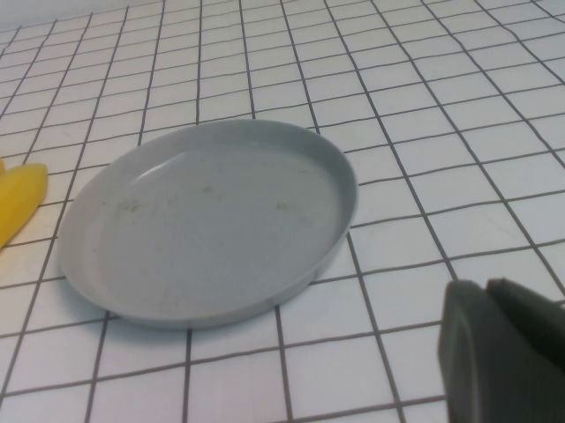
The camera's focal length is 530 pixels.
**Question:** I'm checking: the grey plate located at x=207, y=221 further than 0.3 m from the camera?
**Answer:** yes

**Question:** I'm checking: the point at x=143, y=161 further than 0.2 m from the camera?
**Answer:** yes

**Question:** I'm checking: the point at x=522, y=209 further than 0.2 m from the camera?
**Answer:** yes

